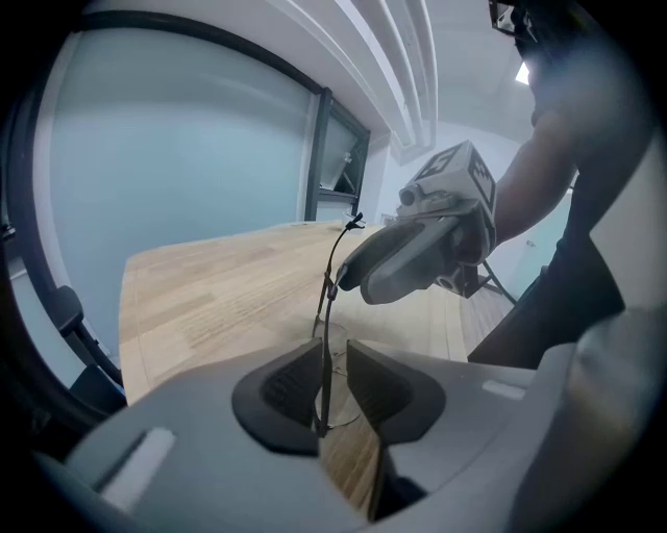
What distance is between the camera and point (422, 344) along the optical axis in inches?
8.01

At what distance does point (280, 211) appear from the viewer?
48.40 inches

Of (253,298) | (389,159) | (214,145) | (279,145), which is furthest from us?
(389,159)

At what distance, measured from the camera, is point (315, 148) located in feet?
3.91

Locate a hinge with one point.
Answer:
(332, 295)

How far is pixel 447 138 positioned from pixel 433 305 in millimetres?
3440

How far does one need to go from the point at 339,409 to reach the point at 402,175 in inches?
132.33

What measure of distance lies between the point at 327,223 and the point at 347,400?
3.045 ft

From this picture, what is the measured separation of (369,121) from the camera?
1505mm

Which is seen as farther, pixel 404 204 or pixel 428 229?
pixel 404 204

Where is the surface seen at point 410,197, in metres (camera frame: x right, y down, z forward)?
(0.085, -0.075, 0.157)

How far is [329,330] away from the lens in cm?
21.2

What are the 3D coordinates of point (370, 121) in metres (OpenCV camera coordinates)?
(0.445, -1.750, 1.495)

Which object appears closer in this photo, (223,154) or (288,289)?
(288,289)

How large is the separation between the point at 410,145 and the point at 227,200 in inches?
125.03

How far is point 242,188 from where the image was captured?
87.6 centimetres

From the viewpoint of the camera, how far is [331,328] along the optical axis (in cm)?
21.5

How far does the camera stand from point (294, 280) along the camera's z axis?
12.41 inches
